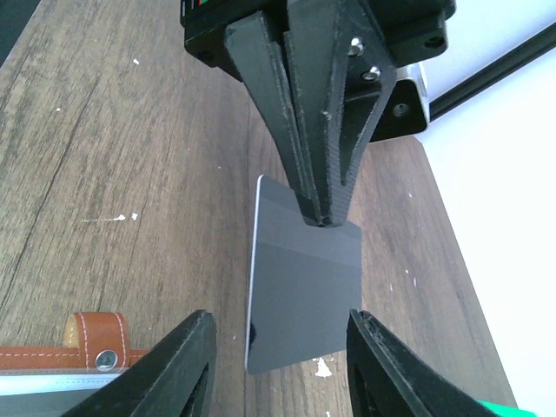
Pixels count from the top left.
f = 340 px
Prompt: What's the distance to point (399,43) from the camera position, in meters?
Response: 0.138 m.

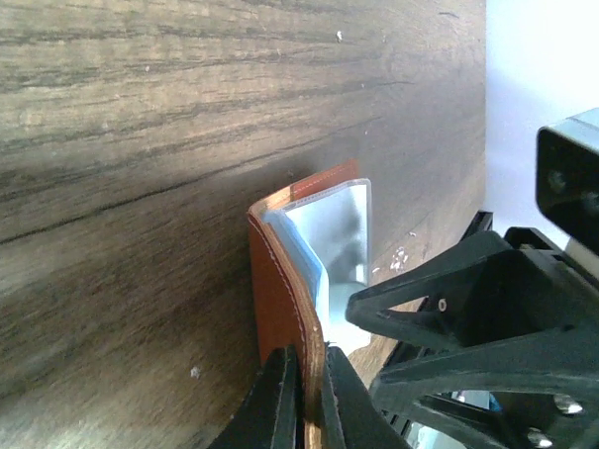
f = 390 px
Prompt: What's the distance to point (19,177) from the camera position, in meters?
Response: 0.089 m.

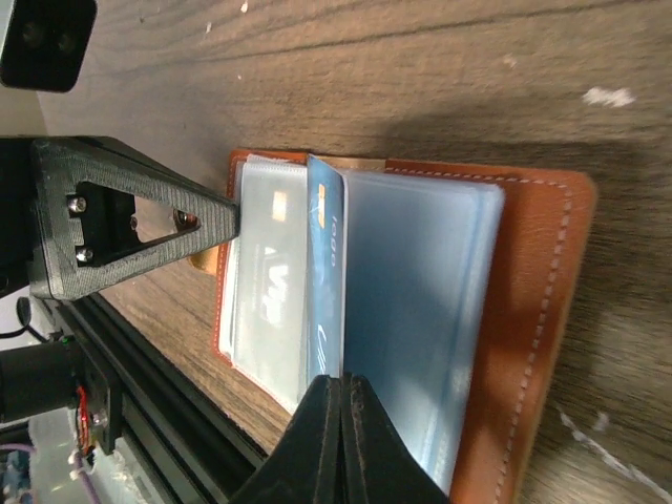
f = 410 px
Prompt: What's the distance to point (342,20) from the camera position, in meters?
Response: 0.144 m.

